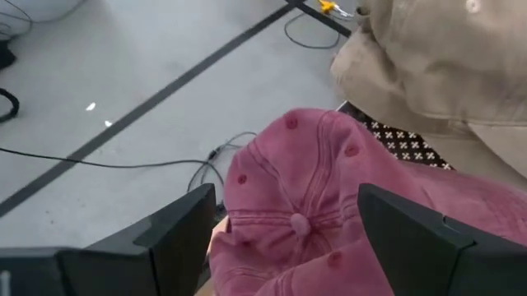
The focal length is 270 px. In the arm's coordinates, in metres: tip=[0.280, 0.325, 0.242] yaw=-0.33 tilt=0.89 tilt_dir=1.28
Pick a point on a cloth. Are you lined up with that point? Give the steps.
Cloth: at (293, 250)
Going straight down, the gripper lands at: (286, 247)
Offset right in the image ~ 0.005 m
Offset up in the image ~ -0.002 m
Image right, in the arm's axes = (cos(yaw), sin(yaw)) = (cos(-0.33), sin(-0.33)) = (0.946, -0.324)
Image up, in the arm's axes = (-sin(yaw), cos(yaw)) = (0.324, 0.946)
Move = offset right * image right + offset up * image up = 0.005 * (0.946, -0.324) + (-0.002) * (0.324, 0.946) = (0.004, -0.004) m
Goal = tip + move = (0.280, 0.325) + (0.004, -0.004) = (0.284, 0.321) m
Distance to move = sqrt(0.004**2 + (-0.004)**2) = 0.006 m
Lined up (within 0.02 m)? 0.006 < 0.02, so yes
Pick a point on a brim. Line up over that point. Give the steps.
Brim: at (471, 157)
Going straight down, the gripper lands at: (286, 247)
Offset right in the image ~ 0.154 m
Offset up in the image ~ 0.066 m
Image right, in the arm's axes = (cos(yaw), sin(yaw)) = (cos(-0.33), sin(-0.33)) = (0.946, -0.324)
Image up, in the arm's axes = (-sin(yaw), cos(yaw)) = (0.324, 0.946)
Move = offset right * image right + offset up * image up = 0.154 * (0.946, -0.324) + 0.066 * (0.324, 0.946) = (0.167, 0.013) m
Goal = tip + move = (0.280, 0.325) + (0.167, 0.013) = (0.447, 0.338) m
Distance to move = sqrt(0.167**2 + 0.013**2) = 0.168 m
Lined up already (within 0.02 m)? 0.168 >= 0.02, so no
